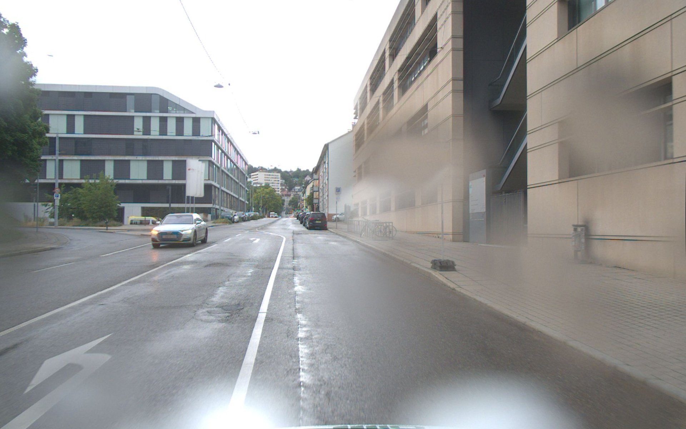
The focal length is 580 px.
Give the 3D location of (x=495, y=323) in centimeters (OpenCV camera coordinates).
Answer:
(210, 153, 827)

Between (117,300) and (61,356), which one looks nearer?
(61,356)

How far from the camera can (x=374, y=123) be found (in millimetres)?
62315

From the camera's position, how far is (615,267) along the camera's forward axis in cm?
1415

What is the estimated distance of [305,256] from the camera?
774 inches

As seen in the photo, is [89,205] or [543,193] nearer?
[543,193]

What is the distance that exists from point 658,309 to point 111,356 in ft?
25.6

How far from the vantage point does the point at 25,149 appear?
31.4m

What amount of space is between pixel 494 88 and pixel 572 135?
15833 mm

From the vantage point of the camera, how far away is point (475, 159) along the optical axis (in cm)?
3199

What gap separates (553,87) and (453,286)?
365 inches

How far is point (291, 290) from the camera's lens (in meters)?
11.2

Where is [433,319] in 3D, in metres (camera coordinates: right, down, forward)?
(1.24, 1.51, 8.43)

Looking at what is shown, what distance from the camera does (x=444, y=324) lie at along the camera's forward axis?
26.4 ft

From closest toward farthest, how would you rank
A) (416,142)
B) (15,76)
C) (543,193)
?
(543,193)
(15,76)
(416,142)

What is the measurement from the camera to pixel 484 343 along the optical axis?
277 inches

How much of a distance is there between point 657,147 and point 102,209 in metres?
64.0

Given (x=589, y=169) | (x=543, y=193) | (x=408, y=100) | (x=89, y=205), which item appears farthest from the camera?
(x=89, y=205)

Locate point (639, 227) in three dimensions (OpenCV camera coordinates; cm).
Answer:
(694, 38, 1375)

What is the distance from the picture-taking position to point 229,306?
9541 millimetres

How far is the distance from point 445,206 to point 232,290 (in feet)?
69.9

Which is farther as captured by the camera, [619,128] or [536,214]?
[536,214]

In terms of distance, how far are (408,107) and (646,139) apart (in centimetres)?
2750
